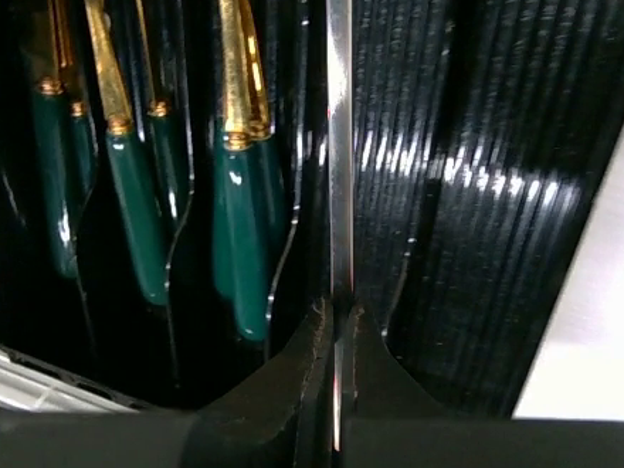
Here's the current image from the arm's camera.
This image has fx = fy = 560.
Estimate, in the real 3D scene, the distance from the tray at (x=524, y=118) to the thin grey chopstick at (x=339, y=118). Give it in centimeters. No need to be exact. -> 7 centimeters
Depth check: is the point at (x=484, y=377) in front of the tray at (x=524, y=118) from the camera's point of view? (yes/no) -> no
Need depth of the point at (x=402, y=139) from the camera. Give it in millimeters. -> 180 millimeters
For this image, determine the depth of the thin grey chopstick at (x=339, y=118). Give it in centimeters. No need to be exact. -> 12 centimeters
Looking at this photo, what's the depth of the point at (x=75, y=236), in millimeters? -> 230 millimeters
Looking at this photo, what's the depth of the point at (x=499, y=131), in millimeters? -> 164 millimeters
